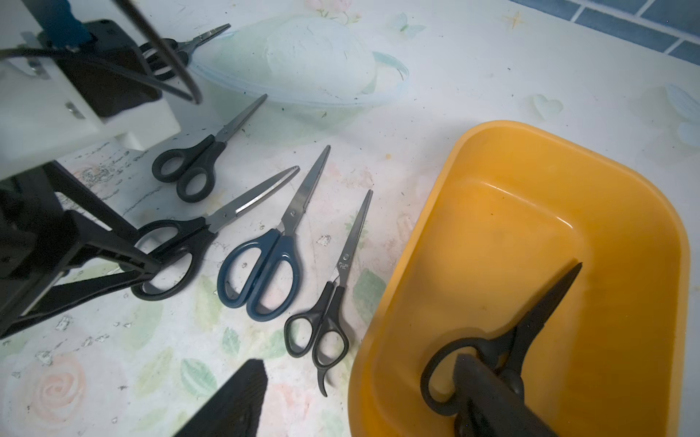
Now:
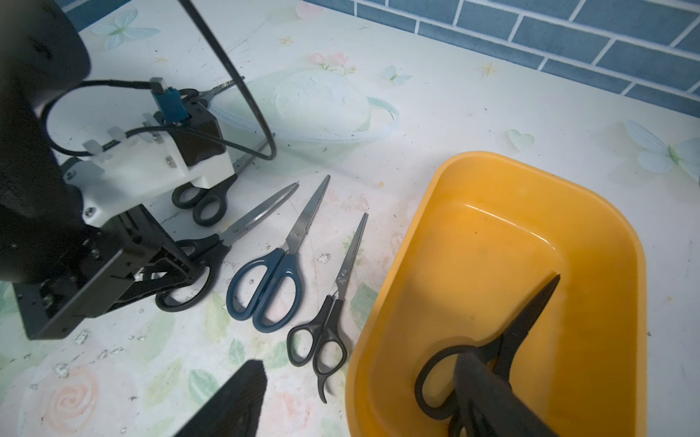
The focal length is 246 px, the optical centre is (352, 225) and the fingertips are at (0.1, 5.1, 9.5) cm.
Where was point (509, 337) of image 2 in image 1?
[523, 329]
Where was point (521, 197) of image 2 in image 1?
[547, 175]
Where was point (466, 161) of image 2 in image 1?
[490, 133]
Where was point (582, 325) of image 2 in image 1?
[604, 319]
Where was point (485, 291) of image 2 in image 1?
[499, 280]
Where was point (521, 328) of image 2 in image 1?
[537, 320]
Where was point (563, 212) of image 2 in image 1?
[595, 193]
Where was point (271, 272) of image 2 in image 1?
[265, 256]
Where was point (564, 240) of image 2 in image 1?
[591, 224]
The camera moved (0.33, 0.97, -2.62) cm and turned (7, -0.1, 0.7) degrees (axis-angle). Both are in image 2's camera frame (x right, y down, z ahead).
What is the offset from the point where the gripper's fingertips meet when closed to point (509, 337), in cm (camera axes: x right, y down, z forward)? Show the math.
In image 1: (523, 329)
Lens distortion: small
Corrected for the turn = (523, 329) rotated by (-7, 0.1, -0.7) degrees = (536, 364)
Shift in x = 536 − 509 = 27 px
Pixels from centre = 536 − 352 = 184 px
Depth = (focal length × move right − pixels from centre × move ahead) ÷ shift = (246 × 0.33 − 184 × (-2.62)) ÷ 27 = (81.18 − (-482.08)) ÷ 27 = 563.26 ÷ 27 = 20.9 cm
Right of the camera ≈ 13.3 cm
Down from the camera ≈ 8.8 cm
Offset = (right, down, depth) − fingertips = (13.3, 8.8, 20.9) − (0.1, 5.1, 9.5) = (13.2, 3.7, 11.4) cm
Between the fingers? no
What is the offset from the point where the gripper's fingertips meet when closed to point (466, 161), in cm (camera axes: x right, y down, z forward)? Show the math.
In image 1: (490, 133)
Lens distortion: small
Corrected for the turn = (490, 133) rotated by (-7, 0.1, -0.7) degrees = (485, 164)
Shift in x = 485 − 466 = 19 px
Pixels from centre = 485 − 352 = 133 px
Depth = (focal length × move right − pixels from centre × move ahead) ÷ shift = (246 × 0.33 − 133 × (-2.62)) ÷ 19 = (81.18 − (-348.46)) ÷ 19 = 429.64 ÷ 19 = 22.6 cm
Right of the camera ≈ 10.5 cm
Down from the camera ≈ -5.4 cm
Offset = (right, down, depth) − fingertips = (10.5, -5.4, 22.6) − (0.1, 5.1, 9.5) = (10.4, -10.5, 13.1) cm
Between the fingers? no
